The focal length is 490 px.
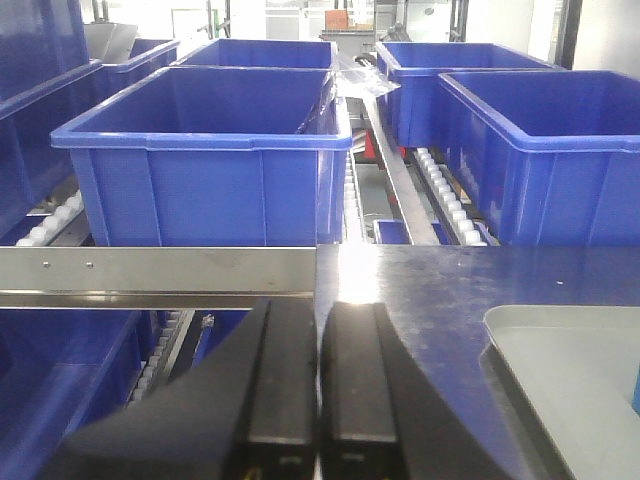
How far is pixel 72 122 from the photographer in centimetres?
61.4

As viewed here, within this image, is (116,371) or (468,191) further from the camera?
(116,371)

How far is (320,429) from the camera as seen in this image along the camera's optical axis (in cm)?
7.9

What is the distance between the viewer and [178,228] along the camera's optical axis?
24.86 inches

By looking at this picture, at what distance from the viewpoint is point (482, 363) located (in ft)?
1.287

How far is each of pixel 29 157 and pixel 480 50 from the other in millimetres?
1130

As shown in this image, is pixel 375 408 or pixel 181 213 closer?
pixel 375 408

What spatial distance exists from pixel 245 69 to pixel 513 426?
32.08 inches

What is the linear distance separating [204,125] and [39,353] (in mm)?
661

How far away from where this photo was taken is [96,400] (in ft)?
3.086

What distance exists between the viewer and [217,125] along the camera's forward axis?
1.010 metres

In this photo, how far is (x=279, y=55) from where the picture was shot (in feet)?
4.514

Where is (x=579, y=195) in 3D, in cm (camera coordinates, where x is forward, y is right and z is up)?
(59.9, 32.4, 2.5)

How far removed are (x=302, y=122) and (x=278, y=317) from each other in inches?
36.26

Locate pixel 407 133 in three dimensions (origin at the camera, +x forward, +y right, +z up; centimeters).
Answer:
(105.6, 21.0, 17.7)

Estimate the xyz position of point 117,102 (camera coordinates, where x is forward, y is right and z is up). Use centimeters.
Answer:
(72.6, -27.7, 16.6)

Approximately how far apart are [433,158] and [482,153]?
29.3 cm

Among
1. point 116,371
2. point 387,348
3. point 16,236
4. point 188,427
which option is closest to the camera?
point 188,427

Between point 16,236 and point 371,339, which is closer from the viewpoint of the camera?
point 371,339

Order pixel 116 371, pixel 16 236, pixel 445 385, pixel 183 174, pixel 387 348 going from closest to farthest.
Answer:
pixel 387 348, pixel 445 385, pixel 183 174, pixel 16 236, pixel 116 371

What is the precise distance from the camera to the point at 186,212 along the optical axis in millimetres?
621

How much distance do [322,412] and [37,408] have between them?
3.906 ft

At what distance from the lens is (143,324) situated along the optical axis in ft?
3.876
